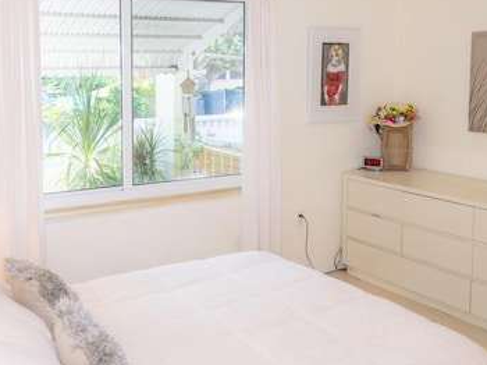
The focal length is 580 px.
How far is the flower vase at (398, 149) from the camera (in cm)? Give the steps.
Edges: (396, 125), (396, 171)
True size ≈ 34.4 cm
Size in pixels = 171 - 125 = 46 px
Distance = focal length × true size / size in pixels = 580 × 34.4 / 46 = 433.7 cm
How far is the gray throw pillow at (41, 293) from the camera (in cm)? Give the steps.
Edges: (4, 259), (78, 301)
True size ≈ 29.9 cm
Size in pixels = √((78 - 4)² + (301 - 259)²) = 85 px
Distance = focal length × true size / size in pixels = 580 × 29.9 / 85 = 204.0 cm
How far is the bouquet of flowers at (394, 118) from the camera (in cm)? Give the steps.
Edges: (368, 123), (416, 107)
True size ≈ 37.9 cm
Size in pixels = √((416 - 368)² + (123 - 107)²) = 51 px
Distance = focal length × true size / size in pixels = 580 × 37.9 / 51 = 431.0 cm
